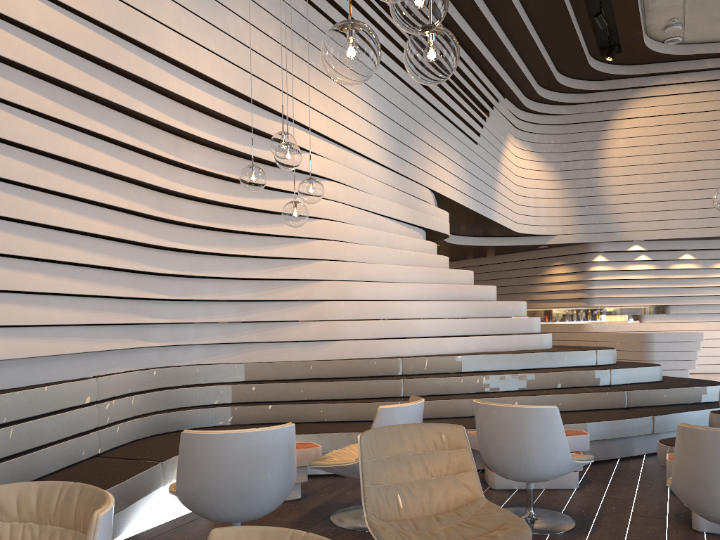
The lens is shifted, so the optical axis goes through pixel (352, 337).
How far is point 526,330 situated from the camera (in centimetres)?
671

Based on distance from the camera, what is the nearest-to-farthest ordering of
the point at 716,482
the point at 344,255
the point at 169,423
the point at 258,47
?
1. the point at 716,482
2. the point at 258,47
3. the point at 169,423
4. the point at 344,255

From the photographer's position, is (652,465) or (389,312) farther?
(389,312)

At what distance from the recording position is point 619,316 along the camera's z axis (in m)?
13.3

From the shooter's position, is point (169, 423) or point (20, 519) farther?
point (169, 423)

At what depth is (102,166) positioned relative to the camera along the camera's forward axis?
360 cm

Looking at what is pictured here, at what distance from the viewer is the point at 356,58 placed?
1.66m

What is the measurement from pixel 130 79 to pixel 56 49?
0.54 meters

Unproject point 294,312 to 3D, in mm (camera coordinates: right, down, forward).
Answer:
(-508, -216, 5445)

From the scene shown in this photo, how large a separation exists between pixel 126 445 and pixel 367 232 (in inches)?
116

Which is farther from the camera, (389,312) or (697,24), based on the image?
(697,24)

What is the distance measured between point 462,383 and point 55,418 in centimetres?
342

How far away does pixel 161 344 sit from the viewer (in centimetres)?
484

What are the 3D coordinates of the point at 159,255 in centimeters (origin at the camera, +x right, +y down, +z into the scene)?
(-139, -59, 446)

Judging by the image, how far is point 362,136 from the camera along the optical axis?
20.1ft

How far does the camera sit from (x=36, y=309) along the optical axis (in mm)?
3438

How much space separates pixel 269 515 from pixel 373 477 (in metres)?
1.56

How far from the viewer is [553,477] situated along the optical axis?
362 centimetres

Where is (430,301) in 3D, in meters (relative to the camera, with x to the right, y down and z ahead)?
(0.77, -0.35, 6.14)

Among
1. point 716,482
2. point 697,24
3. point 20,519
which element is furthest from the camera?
point 697,24

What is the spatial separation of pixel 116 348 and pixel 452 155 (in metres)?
5.76

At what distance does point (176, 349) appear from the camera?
16.7ft

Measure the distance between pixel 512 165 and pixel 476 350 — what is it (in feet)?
21.6
